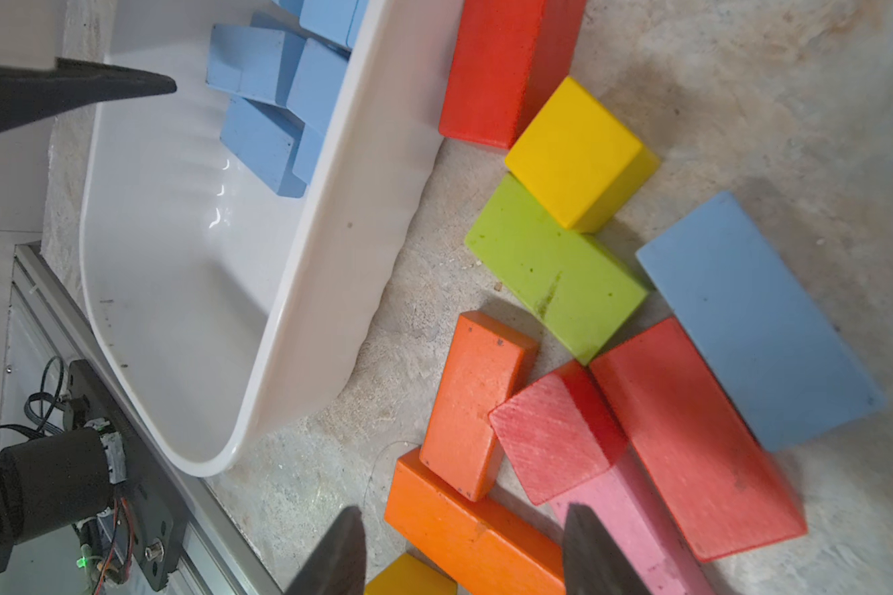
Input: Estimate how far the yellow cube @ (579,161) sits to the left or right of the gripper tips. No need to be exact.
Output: 3 centimetres right or so.
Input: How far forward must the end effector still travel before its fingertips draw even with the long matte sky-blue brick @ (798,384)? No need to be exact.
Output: Approx. 3 centimetres.
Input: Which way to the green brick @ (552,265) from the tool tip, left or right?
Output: Right, judging by the image.
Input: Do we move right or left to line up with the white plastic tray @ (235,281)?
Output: Left for the white plastic tray @ (235,281).
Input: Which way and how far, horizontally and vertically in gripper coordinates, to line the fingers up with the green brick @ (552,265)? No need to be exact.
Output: The sideways and vertical offset from the gripper's axis to the green brick @ (552,265) is 3 centimetres right and 2 centimetres up.
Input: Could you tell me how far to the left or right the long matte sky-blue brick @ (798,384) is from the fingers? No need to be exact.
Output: That's 9 centimetres right.
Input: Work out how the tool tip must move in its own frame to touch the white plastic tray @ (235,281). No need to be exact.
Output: It's 14 centimetres left, 4 centimetres down and 17 centimetres forward in the gripper's frame.
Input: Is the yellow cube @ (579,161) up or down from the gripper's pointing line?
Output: For pointing at the yellow cube @ (579,161), the required vertical shift in the tool frame is up.
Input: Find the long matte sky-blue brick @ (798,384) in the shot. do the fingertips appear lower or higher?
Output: In the shot, the fingertips appear lower than the long matte sky-blue brick @ (798,384).
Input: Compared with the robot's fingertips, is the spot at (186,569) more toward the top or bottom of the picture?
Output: The spot at (186,569) is nearer the bottom of the picture than the robot's fingertips.
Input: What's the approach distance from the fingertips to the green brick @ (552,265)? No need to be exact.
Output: About 7 centimetres along the axis.
